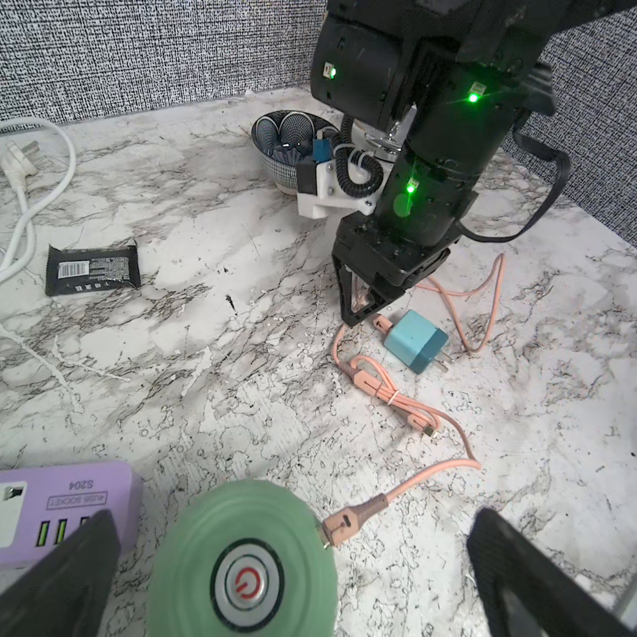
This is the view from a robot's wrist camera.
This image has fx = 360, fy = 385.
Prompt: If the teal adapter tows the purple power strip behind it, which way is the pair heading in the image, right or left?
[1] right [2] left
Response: [1] right

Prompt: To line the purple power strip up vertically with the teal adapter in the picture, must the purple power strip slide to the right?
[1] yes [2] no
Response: [1] yes

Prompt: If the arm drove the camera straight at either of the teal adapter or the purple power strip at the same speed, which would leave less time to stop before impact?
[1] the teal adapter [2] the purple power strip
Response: [2] the purple power strip

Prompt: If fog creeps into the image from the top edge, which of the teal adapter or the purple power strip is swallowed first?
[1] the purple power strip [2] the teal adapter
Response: [2] the teal adapter

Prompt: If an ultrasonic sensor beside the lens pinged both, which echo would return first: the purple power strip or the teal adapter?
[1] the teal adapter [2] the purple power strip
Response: [2] the purple power strip

